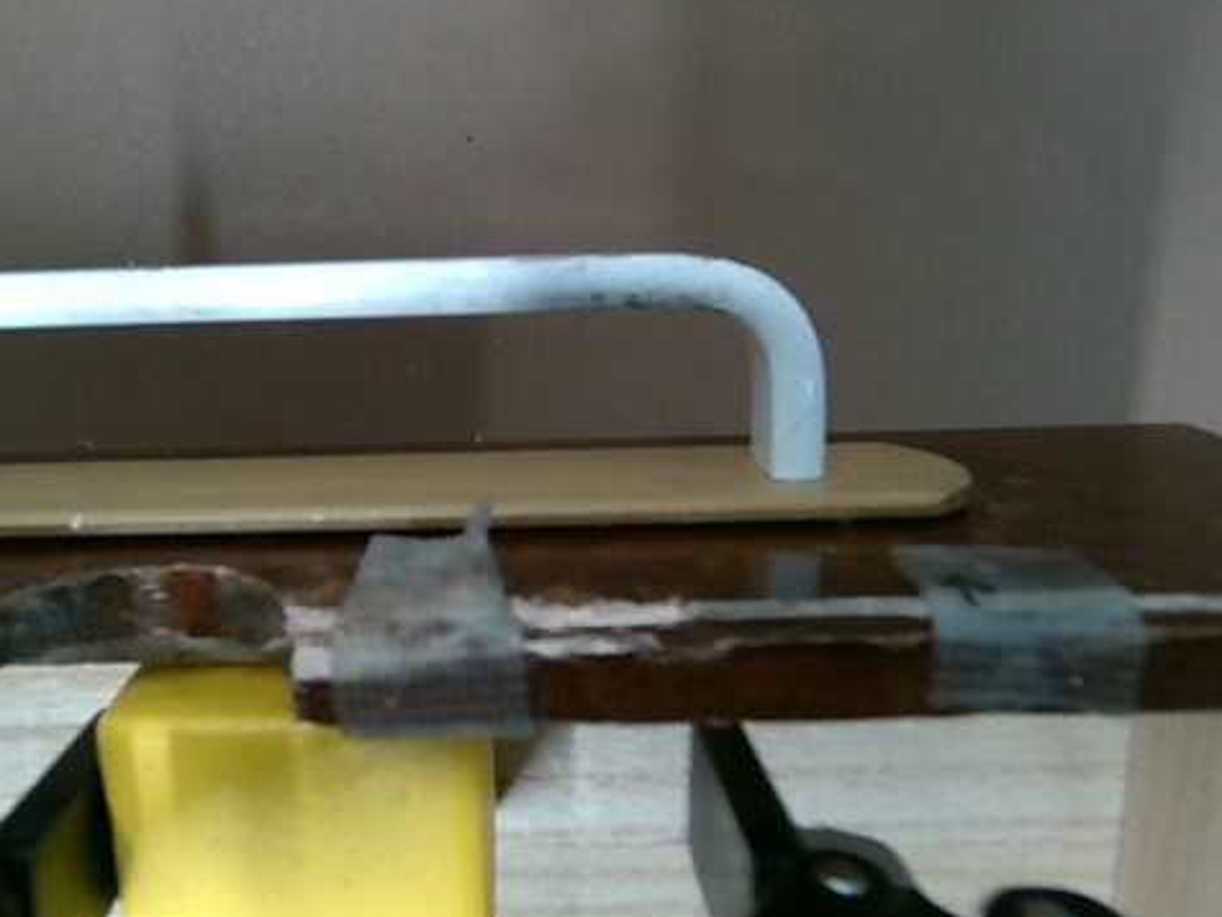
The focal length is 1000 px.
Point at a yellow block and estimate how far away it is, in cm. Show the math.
Position in the image: (296, 856)
Edges: (116, 832), (491, 832)
Size in pixels = 491 - 116 = 375 px
Actual size ≈ 5.0 cm
Depth = focal length * actual size / size in pixels = 1000 * 5.0 / 375 = 13.3 cm
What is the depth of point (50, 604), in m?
0.115
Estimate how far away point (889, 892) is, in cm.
10.4
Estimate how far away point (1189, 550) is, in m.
0.112
